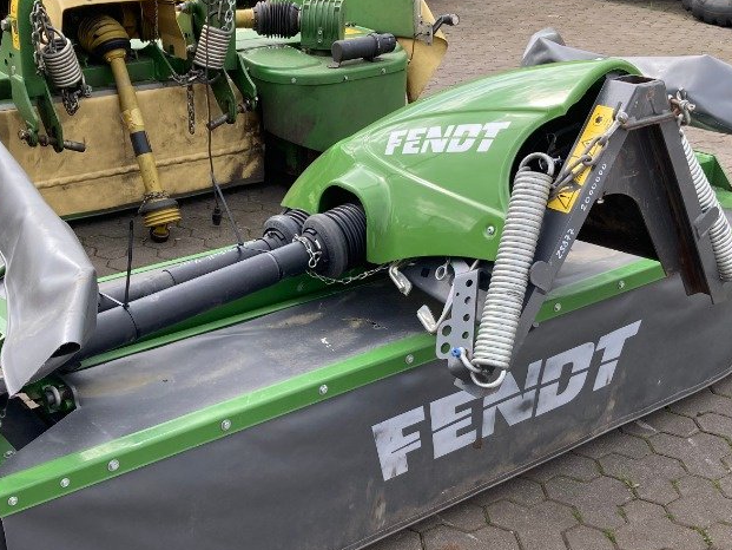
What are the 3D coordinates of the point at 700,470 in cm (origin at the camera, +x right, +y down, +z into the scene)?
(108, 63, 336)

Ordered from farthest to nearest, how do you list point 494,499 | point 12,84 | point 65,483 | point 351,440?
1. point 12,84
2. point 494,499
3. point 351,440
4. point 65,483

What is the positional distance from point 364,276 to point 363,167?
1.12ft

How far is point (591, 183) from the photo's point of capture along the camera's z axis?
2.50 m

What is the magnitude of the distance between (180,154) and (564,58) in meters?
2.01

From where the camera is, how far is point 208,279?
2.71 metres

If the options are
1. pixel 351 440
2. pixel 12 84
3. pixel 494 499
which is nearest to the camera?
pixel 351 440

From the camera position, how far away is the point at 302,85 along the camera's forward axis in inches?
195

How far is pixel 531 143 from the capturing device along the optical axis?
2.74 meters

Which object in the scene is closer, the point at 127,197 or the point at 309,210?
the point at 309,210

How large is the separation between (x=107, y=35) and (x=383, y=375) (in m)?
2.74

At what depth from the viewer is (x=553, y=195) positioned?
2.53 metres

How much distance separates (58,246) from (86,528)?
0.62 meters

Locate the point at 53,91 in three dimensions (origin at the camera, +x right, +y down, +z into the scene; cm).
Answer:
(-139, -82, 456)

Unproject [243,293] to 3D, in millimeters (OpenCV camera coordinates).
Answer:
(-330, 49, 2760)

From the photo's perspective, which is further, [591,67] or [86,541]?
[591,67]

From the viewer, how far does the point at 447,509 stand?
3064 mm

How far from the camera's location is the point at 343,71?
4.99 meters

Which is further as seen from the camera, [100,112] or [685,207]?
[100,112]

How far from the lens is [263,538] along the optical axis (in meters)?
2.54

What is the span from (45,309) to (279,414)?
0.69 meters

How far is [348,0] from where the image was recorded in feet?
17.7

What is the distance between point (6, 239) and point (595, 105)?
1456mm
